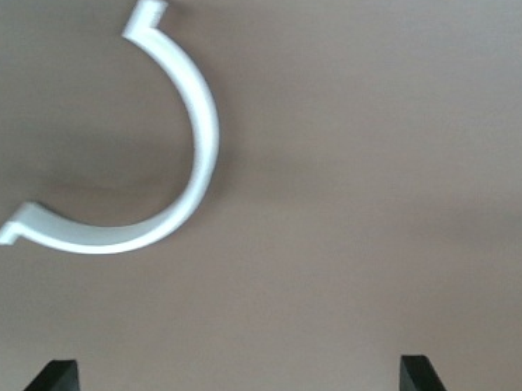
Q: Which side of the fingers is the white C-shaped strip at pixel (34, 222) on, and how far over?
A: 15.2 centimetres to the left.
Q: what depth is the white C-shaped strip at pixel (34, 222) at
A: About 36.3 centimetres.
